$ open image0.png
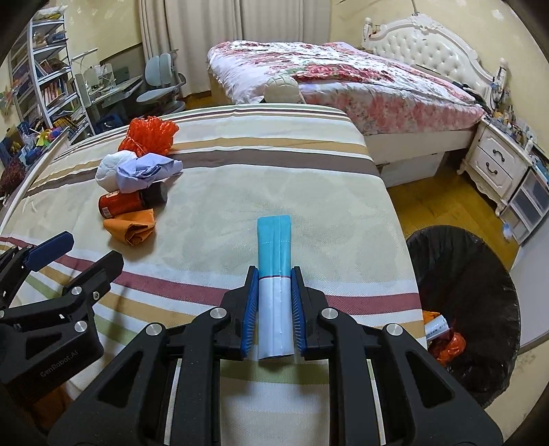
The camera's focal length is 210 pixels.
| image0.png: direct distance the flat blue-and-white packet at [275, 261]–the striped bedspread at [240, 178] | 10 cm |
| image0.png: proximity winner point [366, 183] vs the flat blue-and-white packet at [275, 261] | the flat blue-and-white packet at [275, 261] |
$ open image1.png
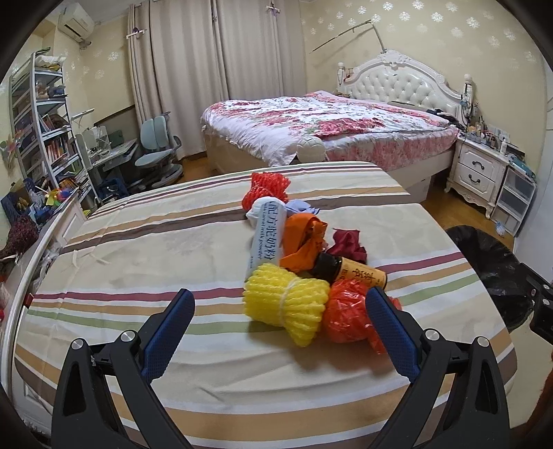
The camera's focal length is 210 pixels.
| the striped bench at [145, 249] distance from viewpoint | 28 cm |
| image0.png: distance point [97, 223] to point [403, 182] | 136 cm |
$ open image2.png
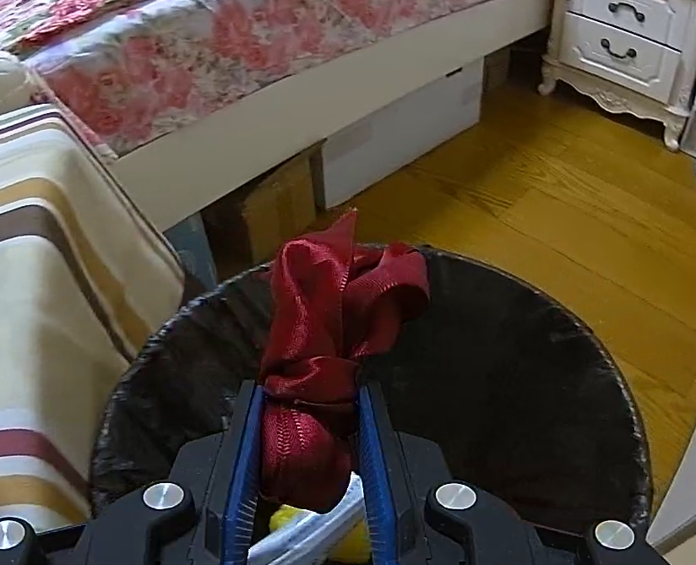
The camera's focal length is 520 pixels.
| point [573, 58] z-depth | 149 cm |
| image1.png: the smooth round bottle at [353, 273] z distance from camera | 18 cm |
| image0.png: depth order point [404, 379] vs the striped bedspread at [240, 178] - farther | the striped bedspread at [240, 178] |
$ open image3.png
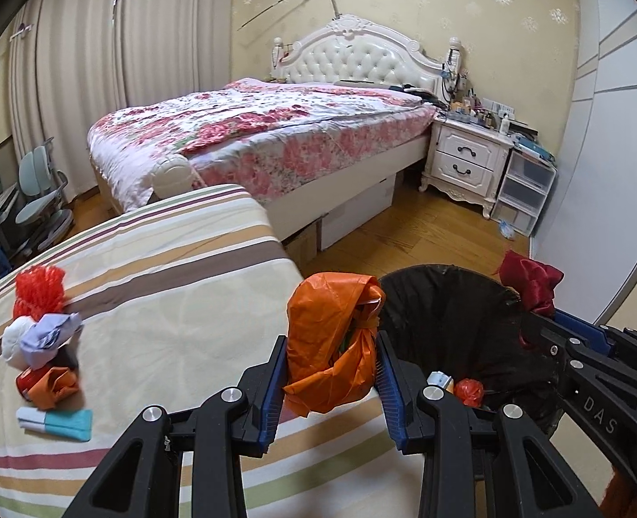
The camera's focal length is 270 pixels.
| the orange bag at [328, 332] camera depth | 10 cm |
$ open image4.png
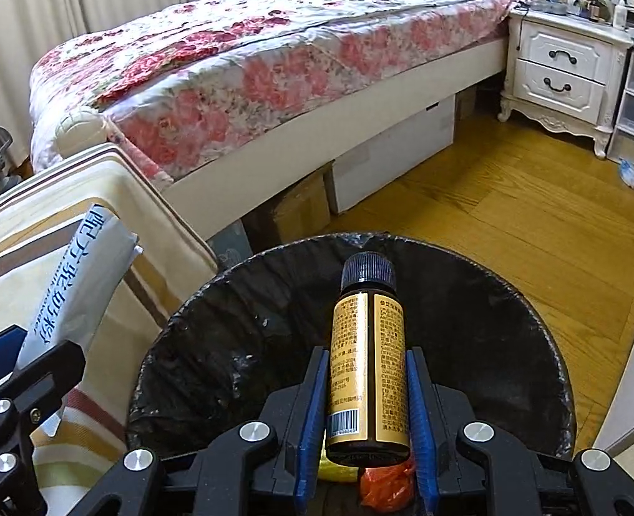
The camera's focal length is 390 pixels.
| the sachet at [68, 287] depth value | 13 cm |
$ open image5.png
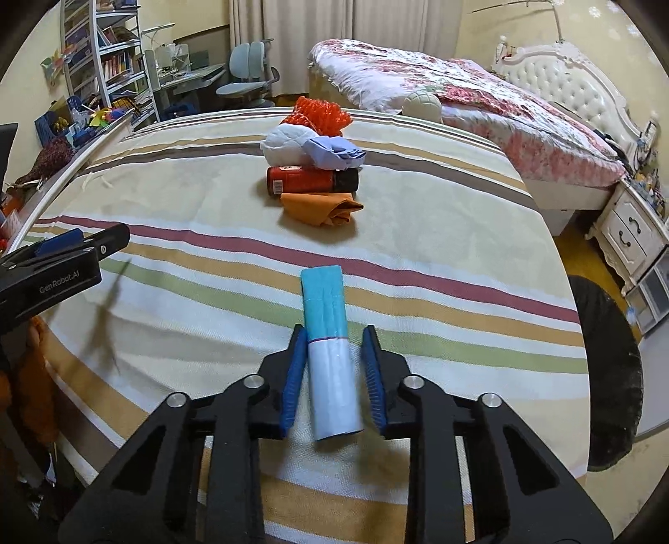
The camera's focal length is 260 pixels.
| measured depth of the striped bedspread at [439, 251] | 16 cm |
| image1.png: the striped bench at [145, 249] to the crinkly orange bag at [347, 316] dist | 29 cm |
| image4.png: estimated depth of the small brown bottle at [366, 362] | 10 cm |
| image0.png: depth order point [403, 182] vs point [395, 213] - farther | point [403, 182] |
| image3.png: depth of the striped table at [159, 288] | 21 cm |
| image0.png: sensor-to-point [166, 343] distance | 6 cm |
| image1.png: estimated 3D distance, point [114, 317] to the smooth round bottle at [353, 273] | 27 cm |
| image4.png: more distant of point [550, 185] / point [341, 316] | point [550, 185] |
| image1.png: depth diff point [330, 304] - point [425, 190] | -119 cm |
